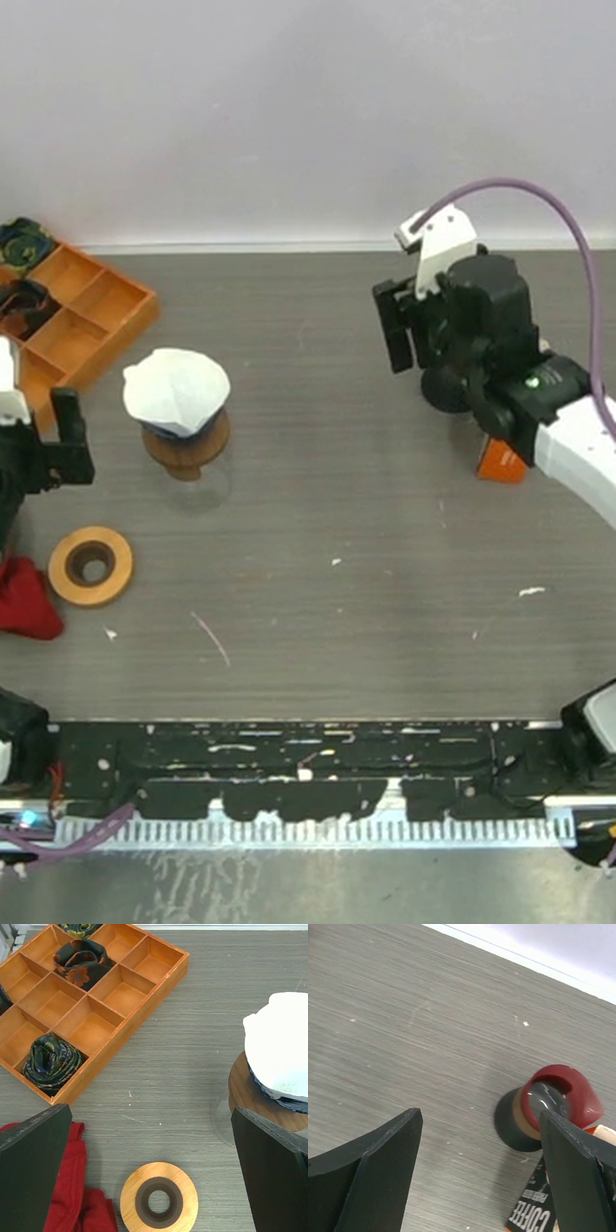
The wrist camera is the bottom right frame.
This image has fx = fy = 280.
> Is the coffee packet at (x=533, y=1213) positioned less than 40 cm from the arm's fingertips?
Yes.
